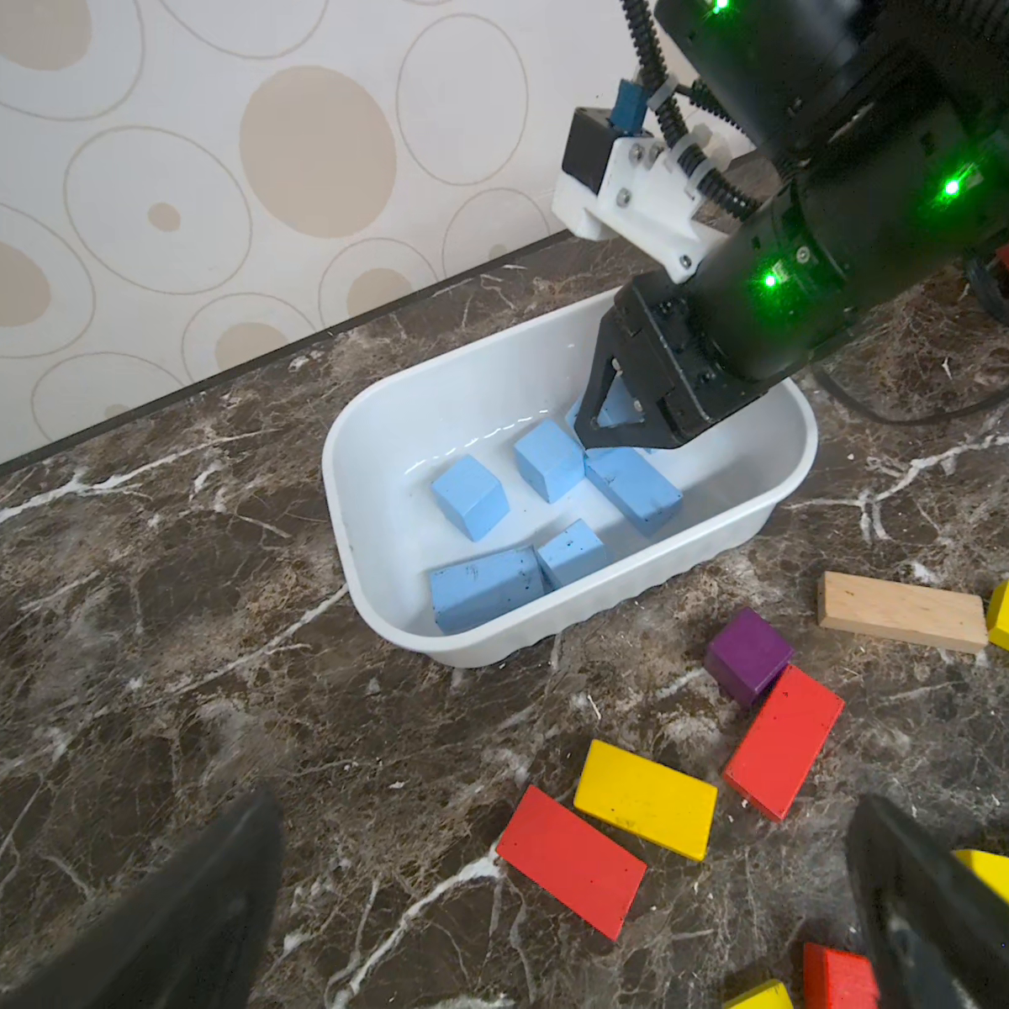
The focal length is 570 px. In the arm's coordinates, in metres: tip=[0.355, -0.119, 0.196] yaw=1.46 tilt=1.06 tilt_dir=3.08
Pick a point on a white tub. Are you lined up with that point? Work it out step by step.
White tub: at (465, 377)
Going straight down, the gripper lands at: (607, 872)
Error right in the image: about -0.074 m
Error up in the image: about 0.240 m
Image right, in the arm's axes = (cos(yaw), sin(yaw)) = (cos(1.46), sin(1.46)) = (0.111, 0.994)
Image up, in the arm's axes = (-sin(yaw), cos(yaw)) = (-0.994, 0.111)
Move = error right * image right + error up * image up = -0.074 * (0.111, 0.994) + 0.240 * (-0.994, 0.111) = (-0.247, -0.047) m
Goal = tip + move = (0.355, -0.119) + (-0.247, -0.047) = (0.108, -0.166) m
Distance to move = sqrt((-0.247)^2 + (-0.047)^2) = 0.251 m
Lined up (within 0.02 m)? 0.251 >= 0.02, so no
